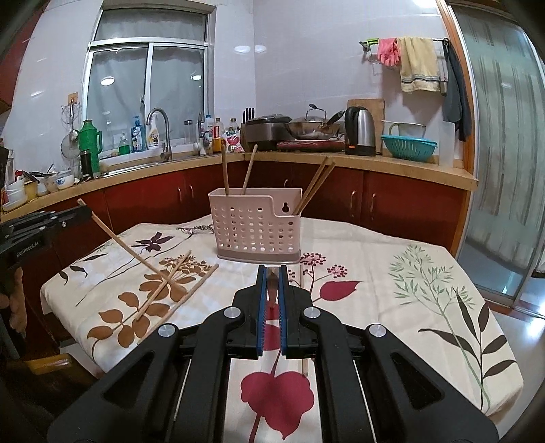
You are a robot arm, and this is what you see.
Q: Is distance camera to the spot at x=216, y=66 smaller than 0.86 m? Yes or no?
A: no
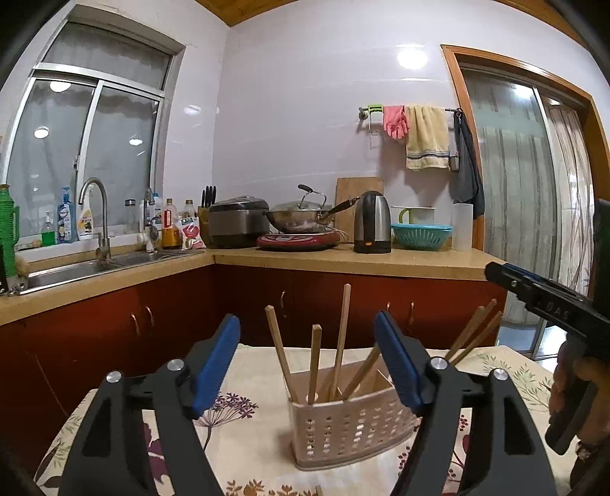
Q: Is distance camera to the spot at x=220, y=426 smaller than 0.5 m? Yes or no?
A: yes
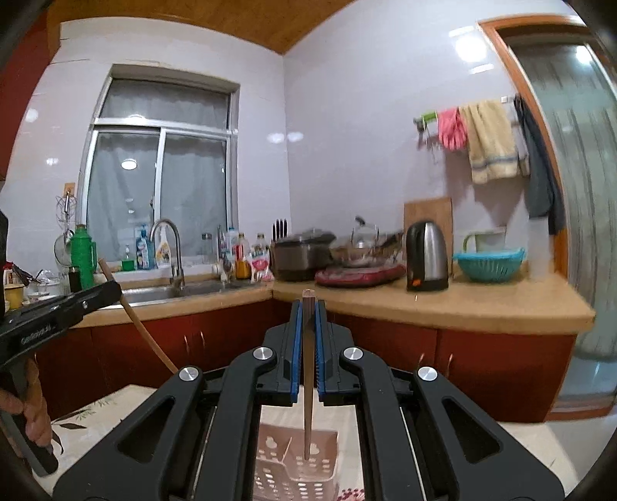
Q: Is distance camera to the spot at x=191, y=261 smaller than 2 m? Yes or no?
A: yes
